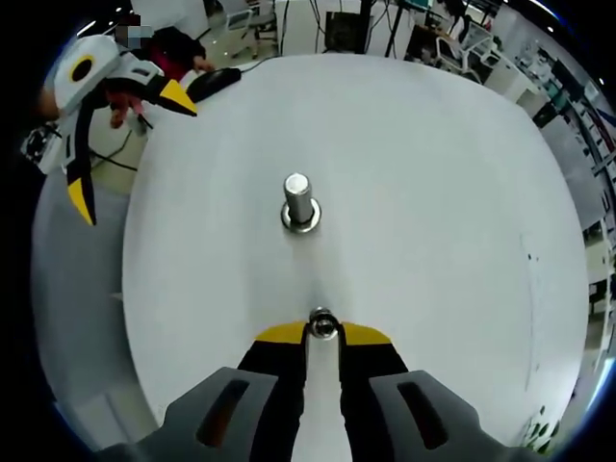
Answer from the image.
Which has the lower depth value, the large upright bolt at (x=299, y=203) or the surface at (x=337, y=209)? the large upright bolt at (x=299, y=203)
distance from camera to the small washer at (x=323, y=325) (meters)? 0.127 m
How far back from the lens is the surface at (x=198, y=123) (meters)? 0.242 m
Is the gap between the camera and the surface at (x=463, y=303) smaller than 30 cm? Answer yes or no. yes
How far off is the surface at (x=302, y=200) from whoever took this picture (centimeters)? 14.1 cm
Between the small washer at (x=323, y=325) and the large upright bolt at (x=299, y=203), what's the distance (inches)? 3.4 in
